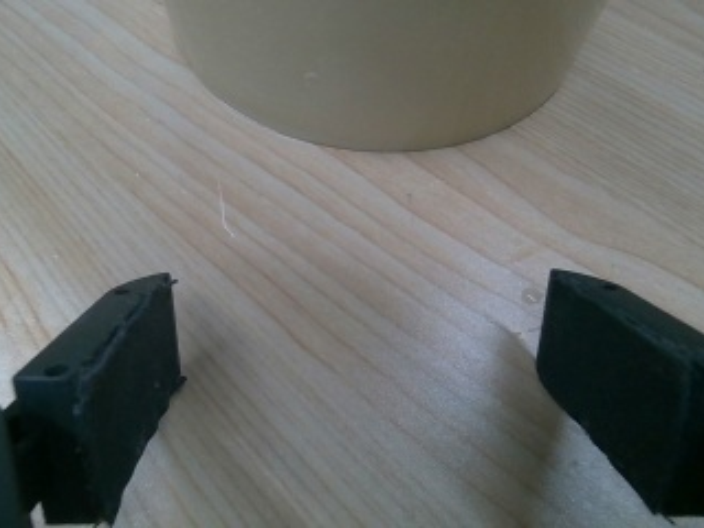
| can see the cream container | yes |
